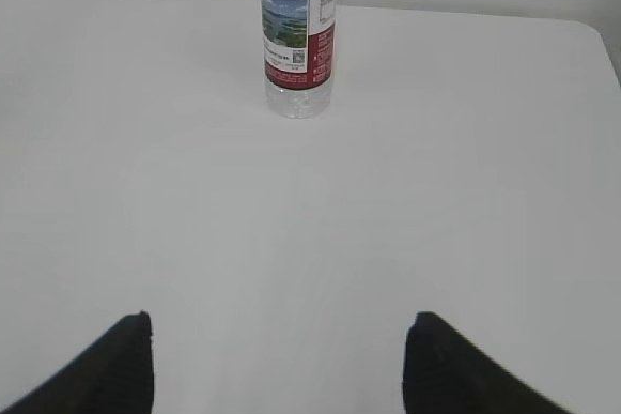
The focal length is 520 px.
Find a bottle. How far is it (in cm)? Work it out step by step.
Location: (298, 11)
Endpoints: (264, 50), (332, 50)
Size in pixels = 332 - 264 = 68 px
Real size ~ 5.9 cm
Distance from the camera = focal length * real size / size in pixels = 520 * 5.9 / 68 = 45.1 cm
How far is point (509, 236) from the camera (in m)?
0.412
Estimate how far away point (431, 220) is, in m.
0.423
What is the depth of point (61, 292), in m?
0.385
